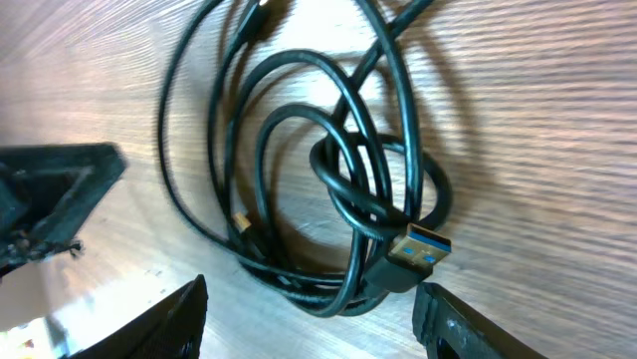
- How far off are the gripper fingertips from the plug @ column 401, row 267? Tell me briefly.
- 2.8 centimeters, roughly.
